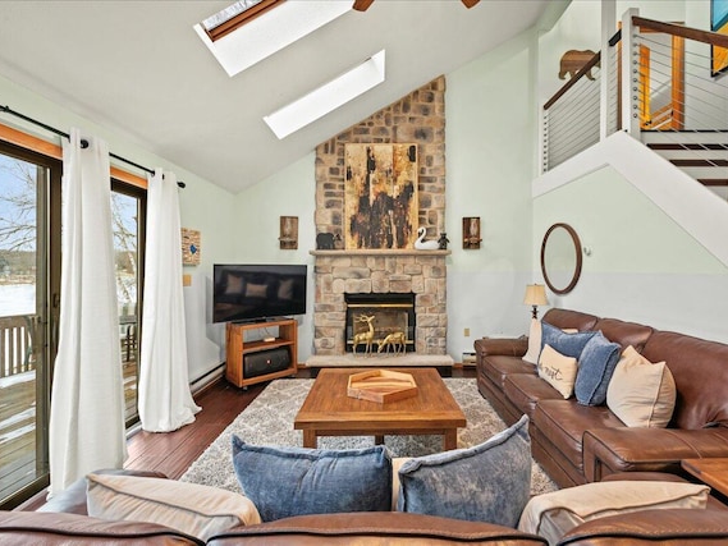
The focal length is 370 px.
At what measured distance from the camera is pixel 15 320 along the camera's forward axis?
2249 mm

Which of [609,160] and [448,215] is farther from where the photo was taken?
[448,215]

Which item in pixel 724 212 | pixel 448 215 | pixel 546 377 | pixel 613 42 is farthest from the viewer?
pixel 448 215

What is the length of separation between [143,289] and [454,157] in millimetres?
3961

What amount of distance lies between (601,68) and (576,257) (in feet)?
5.98

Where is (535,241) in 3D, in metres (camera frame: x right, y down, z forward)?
(2.28, -0.42, 4.86)

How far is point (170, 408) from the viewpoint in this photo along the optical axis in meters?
3.19

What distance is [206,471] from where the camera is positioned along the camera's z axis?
8.13 feet

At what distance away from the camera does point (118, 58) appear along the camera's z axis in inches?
89.6

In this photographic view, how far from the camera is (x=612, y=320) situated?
299cm

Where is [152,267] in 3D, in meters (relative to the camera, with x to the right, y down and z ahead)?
(-1.75, -0.04, 3.20)

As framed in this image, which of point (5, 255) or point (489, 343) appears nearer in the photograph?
point (5, 255)

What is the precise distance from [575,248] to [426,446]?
2.54 metres

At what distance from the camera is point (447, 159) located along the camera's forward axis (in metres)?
5.05

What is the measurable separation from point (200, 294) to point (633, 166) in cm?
431

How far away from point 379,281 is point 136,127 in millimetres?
3085

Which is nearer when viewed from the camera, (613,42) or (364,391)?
(364,391)

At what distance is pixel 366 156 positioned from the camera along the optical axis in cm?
504

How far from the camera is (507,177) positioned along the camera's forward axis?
4.98 metres

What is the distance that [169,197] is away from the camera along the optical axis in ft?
11.0

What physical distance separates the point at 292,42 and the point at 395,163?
230 centimetres

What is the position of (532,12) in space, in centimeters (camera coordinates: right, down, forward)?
(210, -324, 456)

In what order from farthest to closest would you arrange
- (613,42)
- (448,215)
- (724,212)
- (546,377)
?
(448,215), (613,42), (546,377), (724,212)
